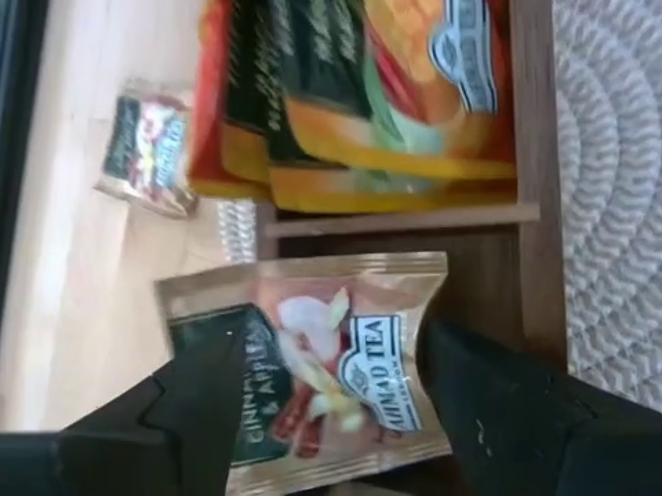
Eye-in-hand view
Prompt: In the picture, does the path from the wooden tray at (493, 241) to the orange sachets at (362, 102) go down or up?
(1) up
(2) down
Response: (1)

Prompt: To get to the orange sachets at (362, 102) in this view, which way must the wooden tray at (493, 241) slide, left or right?
(1) left
(2) right
Response: (1)

